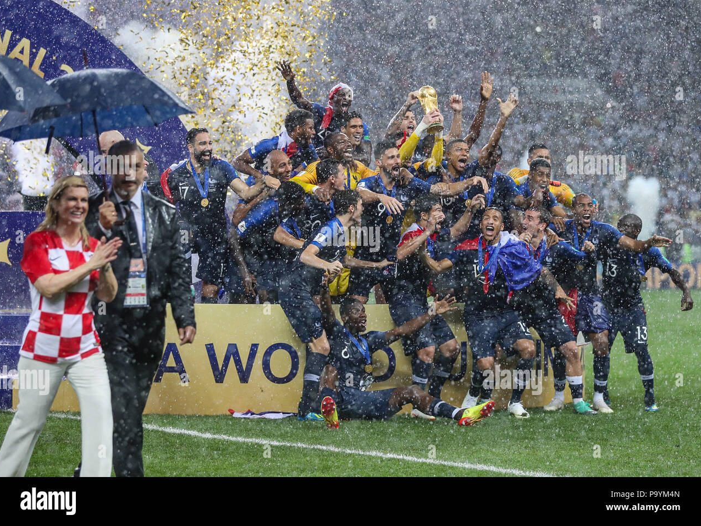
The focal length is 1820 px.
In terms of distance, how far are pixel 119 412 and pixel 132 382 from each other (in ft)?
0.51

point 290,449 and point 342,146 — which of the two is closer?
point 290,449

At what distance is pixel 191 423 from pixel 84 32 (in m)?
6.38

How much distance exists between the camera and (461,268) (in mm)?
14438

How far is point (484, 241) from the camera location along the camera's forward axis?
46.8 feet

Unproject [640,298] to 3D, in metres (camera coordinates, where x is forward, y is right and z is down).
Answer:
(15.34, 2.45, 0.30)

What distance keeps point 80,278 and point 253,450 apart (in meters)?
4.04

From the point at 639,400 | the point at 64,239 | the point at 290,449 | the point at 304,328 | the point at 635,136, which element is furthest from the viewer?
the point at 635,136

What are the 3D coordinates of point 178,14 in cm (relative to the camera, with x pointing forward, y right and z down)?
(3619, -342, -495)

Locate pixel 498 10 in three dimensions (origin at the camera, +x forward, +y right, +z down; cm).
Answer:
(4669, 380, -648)

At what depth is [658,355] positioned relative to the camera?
23344 mm

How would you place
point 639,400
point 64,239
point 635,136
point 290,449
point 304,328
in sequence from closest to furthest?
point 64,239
point 290,449
point 304,328
point 639,400
point 635,136

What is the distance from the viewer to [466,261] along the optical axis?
14.4m

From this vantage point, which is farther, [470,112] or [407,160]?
[470,112]

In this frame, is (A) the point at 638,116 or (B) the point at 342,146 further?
(A) the point at 638,116

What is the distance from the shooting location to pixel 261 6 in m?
36.7

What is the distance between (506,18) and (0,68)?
127 ft

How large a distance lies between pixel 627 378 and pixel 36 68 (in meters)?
7.03

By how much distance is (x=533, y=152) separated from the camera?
636 inches

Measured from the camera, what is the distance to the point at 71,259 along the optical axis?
313 inches

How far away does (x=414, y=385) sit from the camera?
13.3m

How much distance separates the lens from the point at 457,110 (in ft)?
53.2
